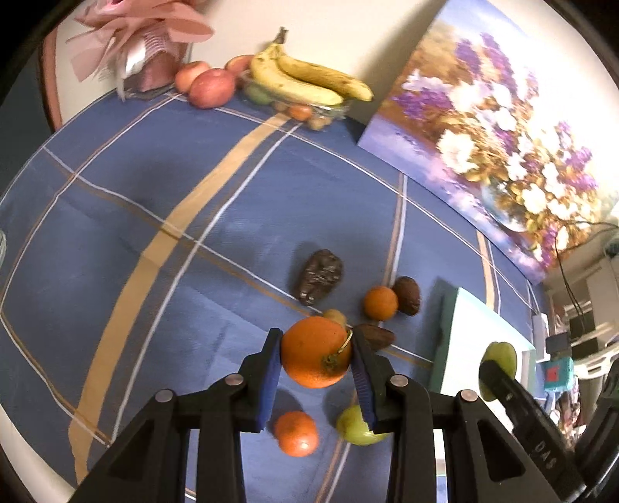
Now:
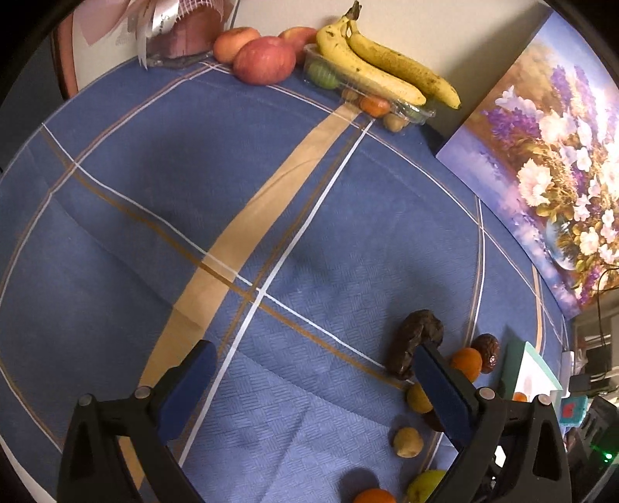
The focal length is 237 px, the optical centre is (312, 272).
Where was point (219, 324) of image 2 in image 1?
[169, 264]
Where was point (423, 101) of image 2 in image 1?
[337, 100]
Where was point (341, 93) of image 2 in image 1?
[274, 106]
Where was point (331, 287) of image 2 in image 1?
[248, 238]
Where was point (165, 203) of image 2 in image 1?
[140, 195]
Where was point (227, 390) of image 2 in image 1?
[172, 309]
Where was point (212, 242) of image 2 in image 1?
[168, 215]
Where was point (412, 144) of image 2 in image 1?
[333, 137]
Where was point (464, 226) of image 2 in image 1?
[381, 195]
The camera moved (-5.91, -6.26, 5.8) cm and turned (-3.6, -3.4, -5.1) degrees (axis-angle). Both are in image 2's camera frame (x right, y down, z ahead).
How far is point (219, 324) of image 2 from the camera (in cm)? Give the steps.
Match in image 1: (169, 264)
Lens distortion: too large to triangulate
Depth by eye ≈ 13.6 cm
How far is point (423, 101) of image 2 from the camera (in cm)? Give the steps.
Match in image 1: (337, 100)
Lens distortion: too large to triangulate
Depth by eye ≈ 22.4 cm
